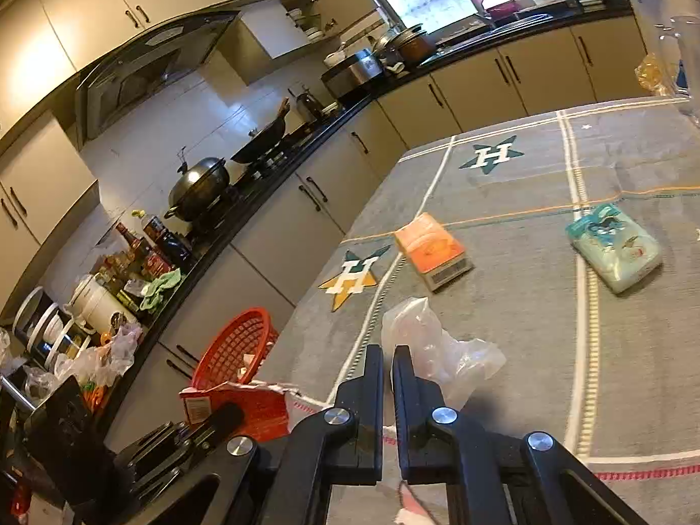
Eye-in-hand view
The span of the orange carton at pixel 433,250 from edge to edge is 4.9 centimeters.
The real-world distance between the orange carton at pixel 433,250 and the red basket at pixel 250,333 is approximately 37.7 centimeters.
